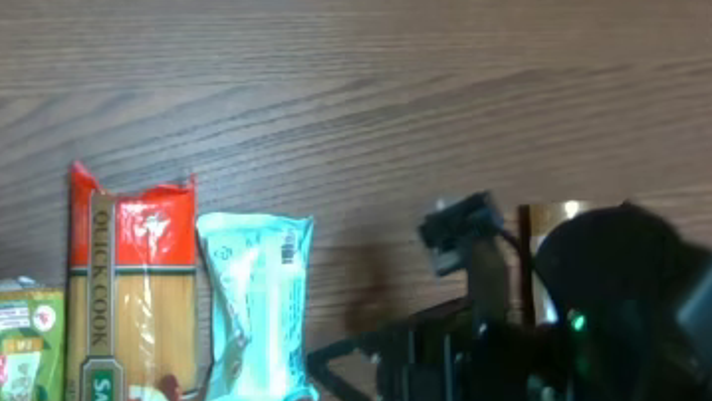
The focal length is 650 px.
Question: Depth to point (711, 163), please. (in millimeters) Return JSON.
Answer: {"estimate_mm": 641}

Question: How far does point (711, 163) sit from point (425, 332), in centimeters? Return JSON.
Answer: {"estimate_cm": 42.9}

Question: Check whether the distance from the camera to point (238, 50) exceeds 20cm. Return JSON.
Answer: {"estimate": true}

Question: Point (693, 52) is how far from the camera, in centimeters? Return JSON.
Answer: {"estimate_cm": 65.4}

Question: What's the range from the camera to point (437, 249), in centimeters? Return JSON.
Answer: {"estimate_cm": 37.6}

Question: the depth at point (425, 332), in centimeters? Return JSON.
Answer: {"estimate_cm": 34.9}

